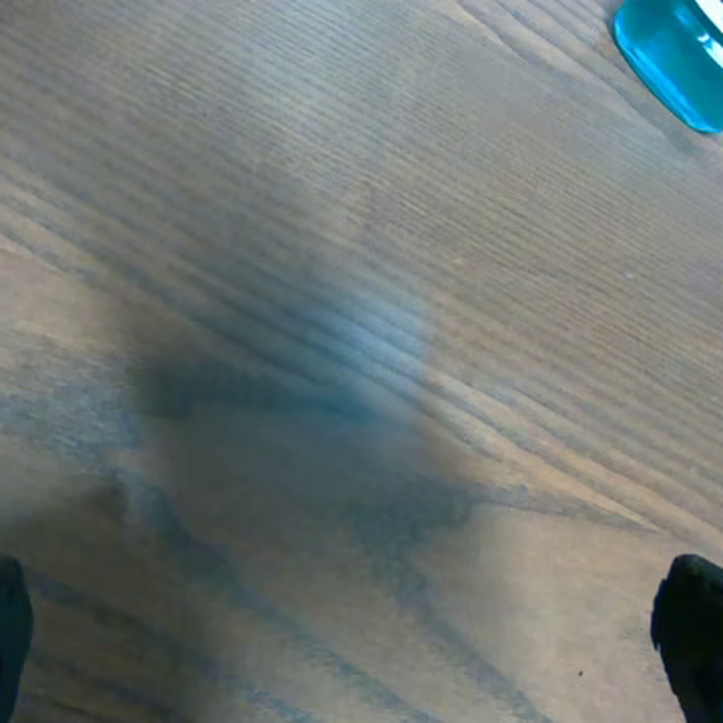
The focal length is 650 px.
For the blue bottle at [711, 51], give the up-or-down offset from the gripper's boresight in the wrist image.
up: 7.0 centimetres
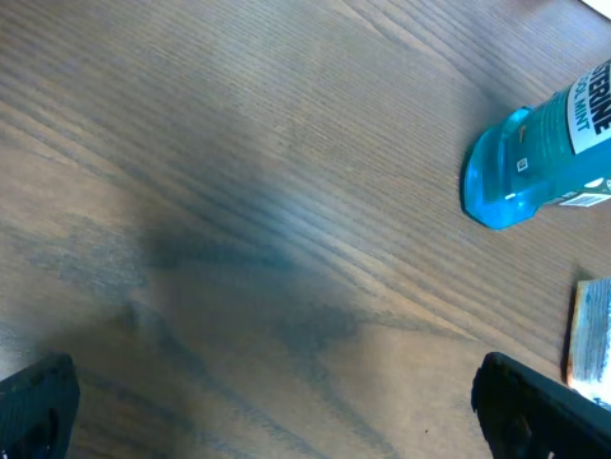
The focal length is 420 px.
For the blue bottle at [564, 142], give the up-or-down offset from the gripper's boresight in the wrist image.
up: 2.4 centimetres
